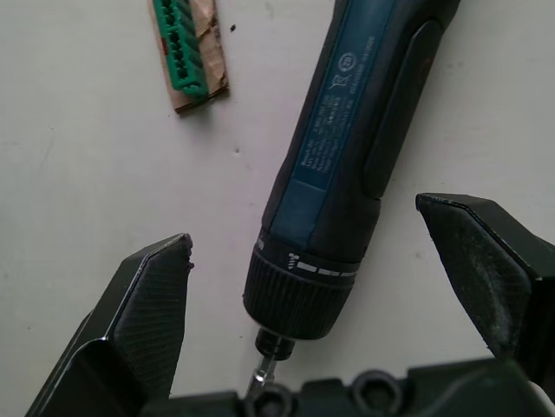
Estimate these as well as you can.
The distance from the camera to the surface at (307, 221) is 4 in.
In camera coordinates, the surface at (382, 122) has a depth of 4 in.
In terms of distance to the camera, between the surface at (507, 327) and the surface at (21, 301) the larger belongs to the surface at (21, 301).
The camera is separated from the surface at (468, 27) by 5 in.
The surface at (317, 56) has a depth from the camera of 5 in.
